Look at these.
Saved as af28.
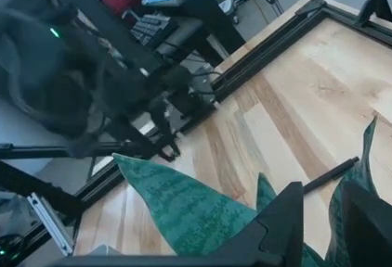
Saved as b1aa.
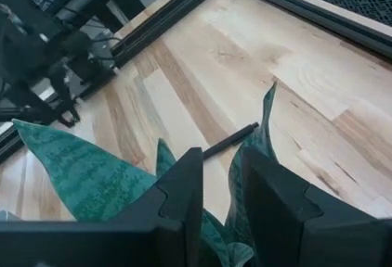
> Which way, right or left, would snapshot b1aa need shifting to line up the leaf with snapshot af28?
right
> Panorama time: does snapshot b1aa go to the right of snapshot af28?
yes
